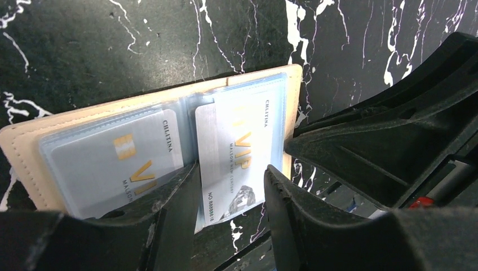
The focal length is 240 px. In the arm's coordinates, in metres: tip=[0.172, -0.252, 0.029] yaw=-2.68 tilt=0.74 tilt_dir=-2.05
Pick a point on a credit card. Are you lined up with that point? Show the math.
Credit card: pixel (113, 157)
Going straight down, the gripper lands at: (227, 164)
Gap right in the picture ≈ -0.061 m
Gap up in the picture ≈ 0.024 m
Picture right, in the arm's axes = (cos(yaw), sin(yaw)) = (cos(-2.68), sin(-2.68)) = (-0.895, -0.445)
Picture up, in the arm's axes = (-sin(yaw), cos(yaw)) = (0.445, -0.895)
Move = gap right · picture right + gap up · picture up = -0.061 · (-0.895, -0.445) + 0.024 · (0.445, -0.895) = (0.065, 0.006) m
Target = tip + move = (0.172, -0.252) + (0.065, 0.006) = (0.237, -0.246) m
Length of the move = √(0.065² + 0.006²) = 0.065 m
Lined up (within 0.02 m)? 0.065 ≥ 0.02, so no
